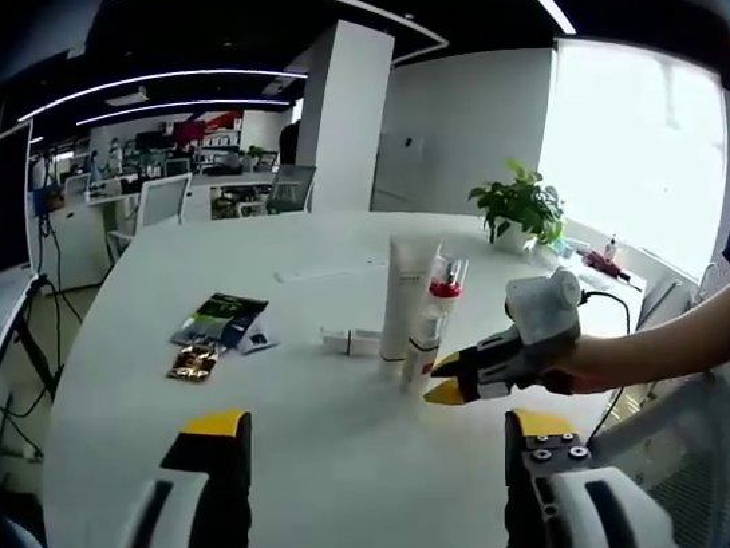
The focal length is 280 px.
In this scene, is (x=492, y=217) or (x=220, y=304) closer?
(x=220, y=304)

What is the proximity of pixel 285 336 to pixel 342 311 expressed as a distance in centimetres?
11.9

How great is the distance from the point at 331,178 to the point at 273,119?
3.68m

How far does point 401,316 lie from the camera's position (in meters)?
0.32

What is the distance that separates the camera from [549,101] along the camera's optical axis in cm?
182.3

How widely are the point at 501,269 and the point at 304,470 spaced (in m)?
0.78

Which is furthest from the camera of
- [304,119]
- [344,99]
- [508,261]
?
[304,119]

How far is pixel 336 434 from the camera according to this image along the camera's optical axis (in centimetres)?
26.4

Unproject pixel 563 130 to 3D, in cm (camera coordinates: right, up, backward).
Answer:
(174.6, 132.5, -183.1)

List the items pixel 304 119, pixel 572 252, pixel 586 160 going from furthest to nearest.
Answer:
pixel 304 119 → pixel 586 160 → pixel 572 252

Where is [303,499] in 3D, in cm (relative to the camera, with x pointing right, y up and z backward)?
(-5.9, -19.9, -18.9)

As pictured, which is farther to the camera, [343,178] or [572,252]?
[343,178]

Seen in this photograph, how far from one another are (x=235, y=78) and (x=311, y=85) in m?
3.23

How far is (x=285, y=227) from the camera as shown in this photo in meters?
0.95

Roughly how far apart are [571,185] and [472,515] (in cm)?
261.4

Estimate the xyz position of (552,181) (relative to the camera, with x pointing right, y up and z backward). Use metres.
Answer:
(1.678, 0.865, -2.052)

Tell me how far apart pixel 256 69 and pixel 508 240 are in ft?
17.04

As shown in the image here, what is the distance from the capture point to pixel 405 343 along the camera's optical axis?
33.2cm

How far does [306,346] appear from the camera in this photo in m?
0.39

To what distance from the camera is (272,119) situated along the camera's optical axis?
17.007 feet

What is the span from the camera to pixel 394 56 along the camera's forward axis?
3266 mm

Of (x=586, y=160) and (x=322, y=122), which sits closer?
(x=586, y=160)

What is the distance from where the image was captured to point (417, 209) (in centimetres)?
349.3
